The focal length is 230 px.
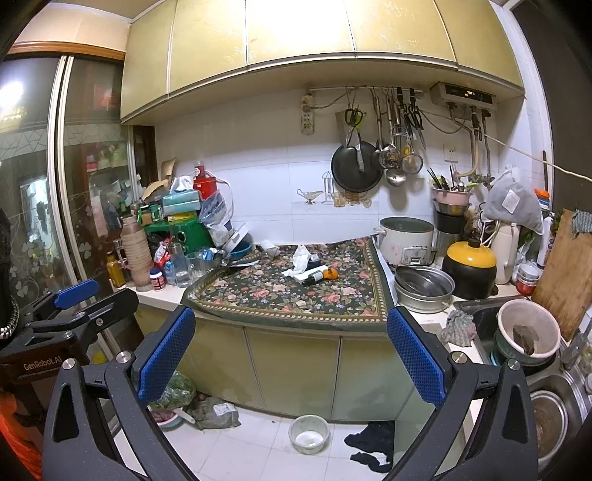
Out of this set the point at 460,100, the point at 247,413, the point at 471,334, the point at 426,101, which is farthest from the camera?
the point at 247,413

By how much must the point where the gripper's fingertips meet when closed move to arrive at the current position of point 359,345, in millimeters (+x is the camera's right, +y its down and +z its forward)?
(214, 280, 510)

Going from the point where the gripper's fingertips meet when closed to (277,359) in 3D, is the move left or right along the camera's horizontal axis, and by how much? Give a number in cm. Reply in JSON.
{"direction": "left", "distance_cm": 4.9}

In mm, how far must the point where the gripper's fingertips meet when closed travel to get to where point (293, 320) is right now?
549

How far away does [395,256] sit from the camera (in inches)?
32.18

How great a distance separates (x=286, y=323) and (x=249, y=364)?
0.314m

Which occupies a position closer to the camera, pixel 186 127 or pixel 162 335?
pixel 162 335

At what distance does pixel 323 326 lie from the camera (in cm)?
61.9

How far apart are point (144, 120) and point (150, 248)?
0.714m

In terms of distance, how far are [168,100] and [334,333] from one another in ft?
3.716

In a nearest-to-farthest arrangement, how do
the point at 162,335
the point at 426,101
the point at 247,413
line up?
the point at 162,335 → the point at 426,101 → the point at 247,413

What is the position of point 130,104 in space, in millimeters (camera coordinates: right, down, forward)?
(-812, -711, 773)

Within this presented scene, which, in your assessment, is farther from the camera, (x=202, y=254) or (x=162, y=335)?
(x=202, y=254)

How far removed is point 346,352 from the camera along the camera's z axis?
0.660 metres

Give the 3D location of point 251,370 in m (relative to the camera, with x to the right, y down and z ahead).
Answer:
(-0.158, 0.506, 0.807)

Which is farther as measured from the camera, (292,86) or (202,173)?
(202,173)

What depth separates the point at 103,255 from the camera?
892 millimetres

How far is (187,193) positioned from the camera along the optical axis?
3.190 feet

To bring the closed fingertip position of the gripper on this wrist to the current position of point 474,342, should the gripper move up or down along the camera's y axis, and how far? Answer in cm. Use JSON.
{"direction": "down", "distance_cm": 22.6}

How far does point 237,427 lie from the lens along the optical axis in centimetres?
86.6

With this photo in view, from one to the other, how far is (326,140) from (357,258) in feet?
1.838

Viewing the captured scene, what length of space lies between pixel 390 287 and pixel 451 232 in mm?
396

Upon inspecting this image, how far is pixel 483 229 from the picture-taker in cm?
70.3

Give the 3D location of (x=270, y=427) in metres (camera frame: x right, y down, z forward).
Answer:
(-0.102, 0.931, 0.879)

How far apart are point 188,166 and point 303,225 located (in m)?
0.730

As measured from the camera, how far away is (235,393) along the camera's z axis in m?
0.923

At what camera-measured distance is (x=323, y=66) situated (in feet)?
2.050
